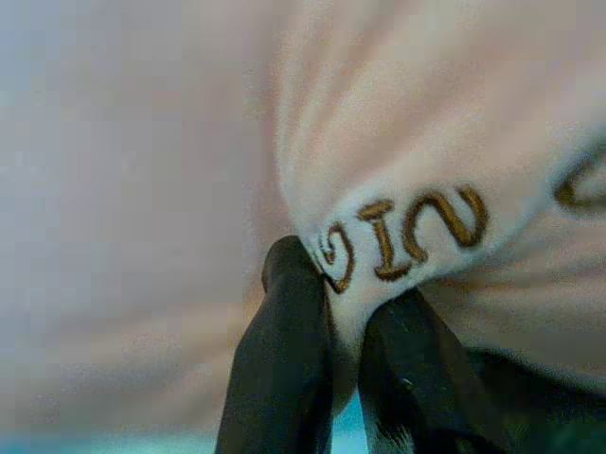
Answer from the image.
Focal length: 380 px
the point at 365,306 camera distance	6.5 centimeters.
lens-to-point at 236,375 distance	6.2 centimeters.
the point at 377,331–the point at 236,375 distance	2.4 centimeters.
the point at 365,306 to the point at 332,329 straight line	0.7 centimeters.
the point at 358,288 depth from viewpoint	6.5 centimeters.
depth reading for the point at 384,317	6.3 centimeters.
the point at 308,285 range from camera	6.8 centimeters.
